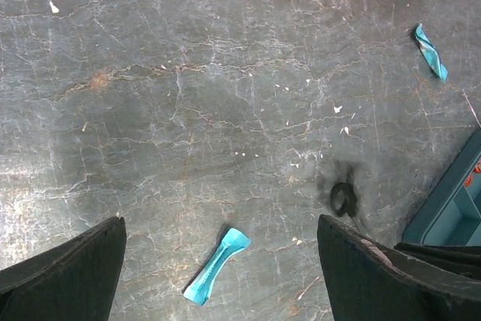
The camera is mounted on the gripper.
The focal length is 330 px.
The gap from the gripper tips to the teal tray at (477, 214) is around 42.6 cm.
